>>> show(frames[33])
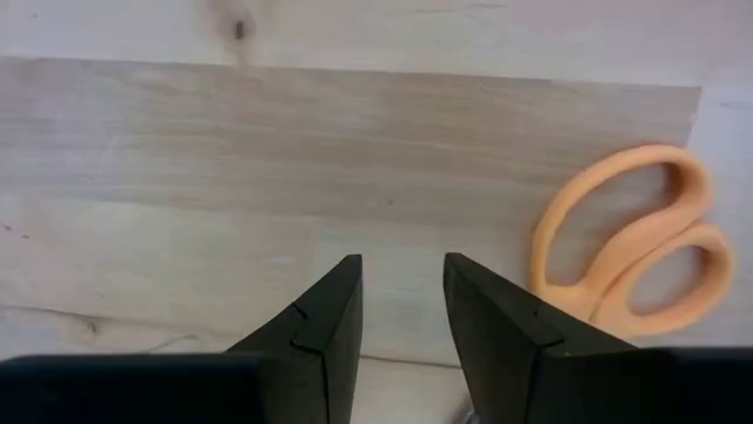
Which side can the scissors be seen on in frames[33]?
right
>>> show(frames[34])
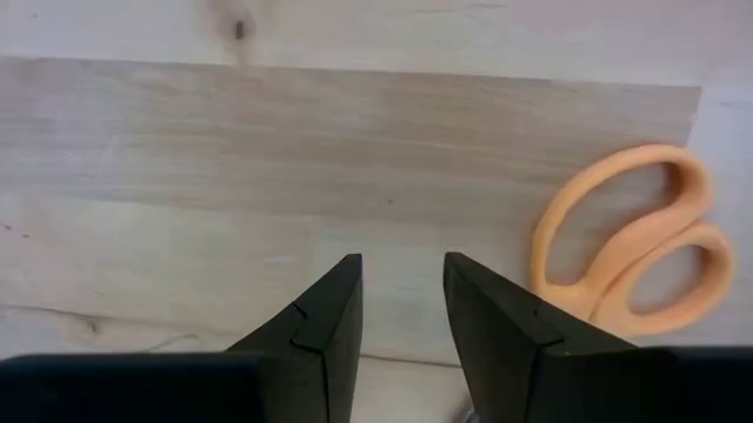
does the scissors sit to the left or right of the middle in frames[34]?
right
